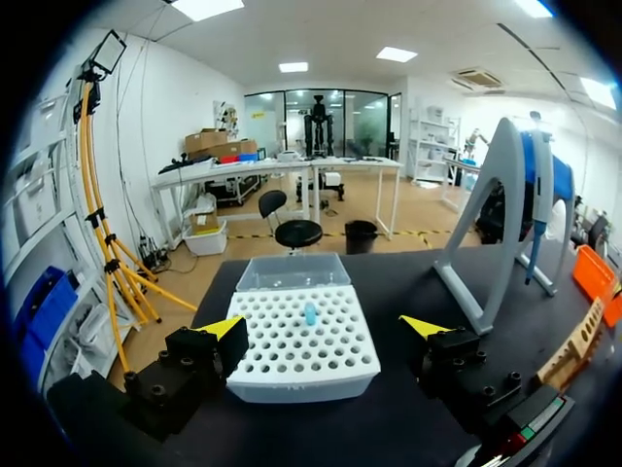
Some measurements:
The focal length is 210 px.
Along the camera's viewing axis, point 318,260 is 0.31 metres out.
In this image, the depth of the tip box at 305,337 is roughly 0.16 metres.
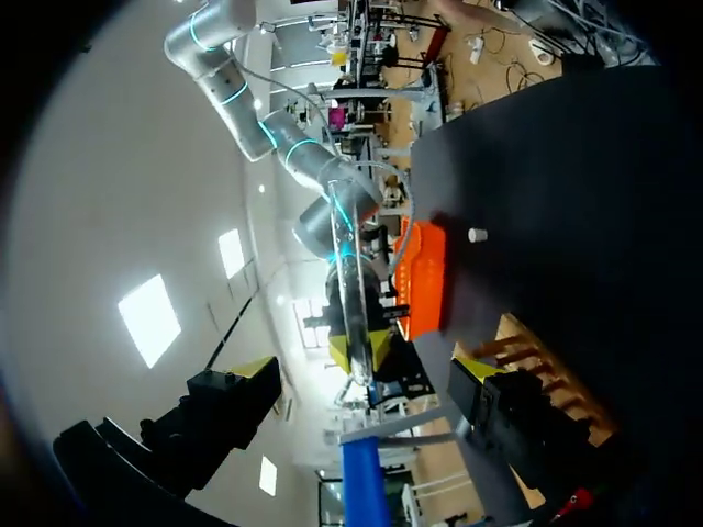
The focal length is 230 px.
Along the camera's viewing axis, point 182,145 is 1.64 metres out.
In this image, the depth of point 219,337 is roughly 2.39 metres.
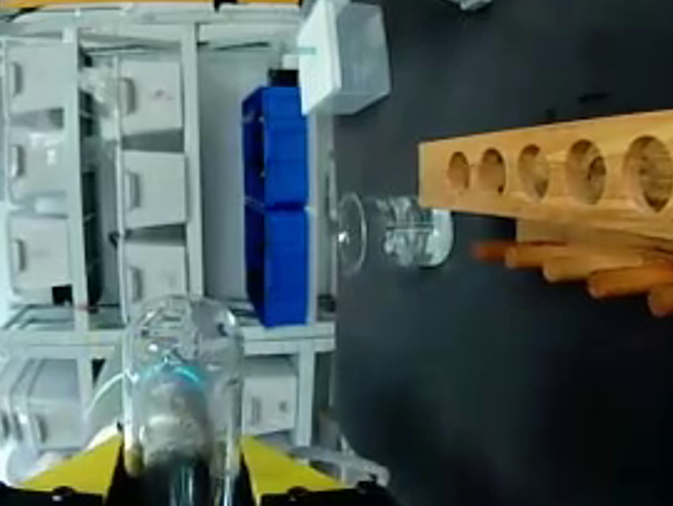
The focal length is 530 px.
Along the camera's viewing axis, point 357,123 is 0.64 metres out.
In this image, the depth of point 489,439 is roughly 0.37 metres.
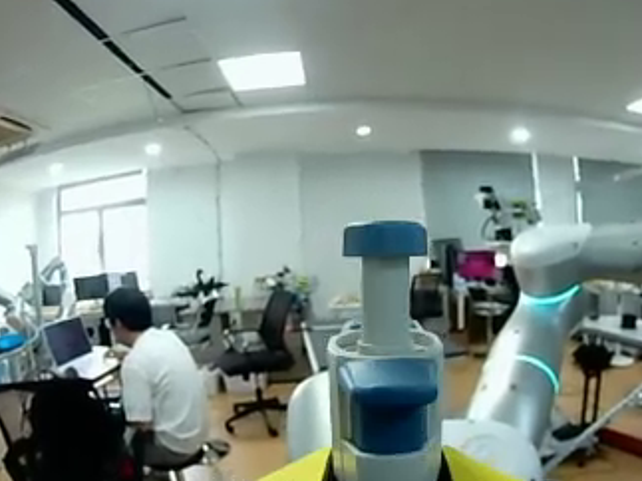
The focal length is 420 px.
Along the camera's viewing axis, point 493,267 is 5.11 metres out.
In this image, the depth of point 144,269 is roughly 5.24 metres.
